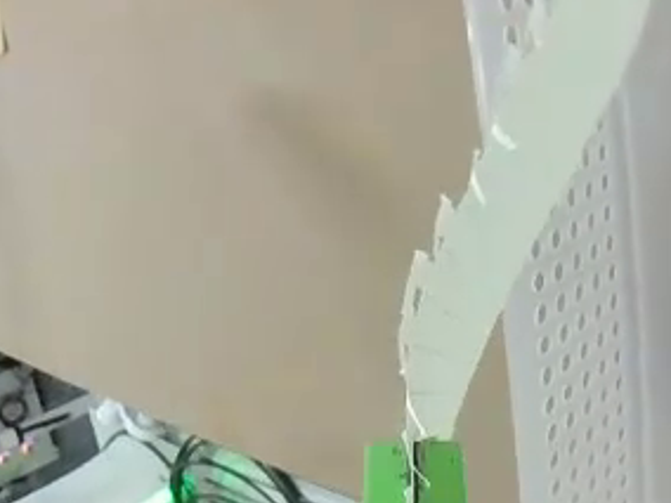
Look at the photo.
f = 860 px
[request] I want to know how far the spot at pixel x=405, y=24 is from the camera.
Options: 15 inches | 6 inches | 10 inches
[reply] 15 inches
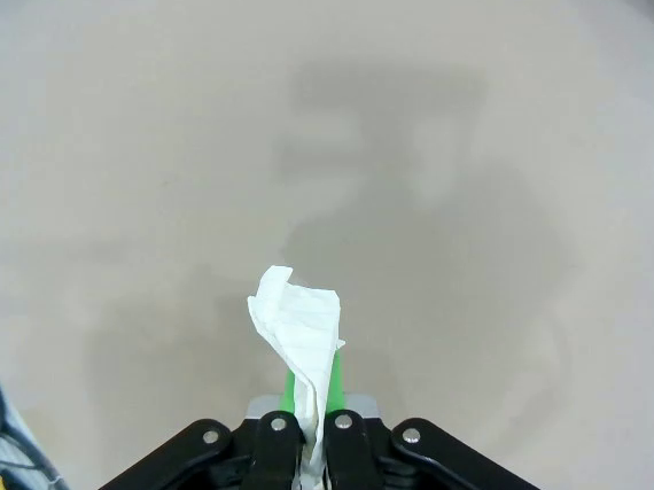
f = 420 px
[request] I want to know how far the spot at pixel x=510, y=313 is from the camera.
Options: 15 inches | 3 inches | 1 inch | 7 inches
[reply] 7 inches
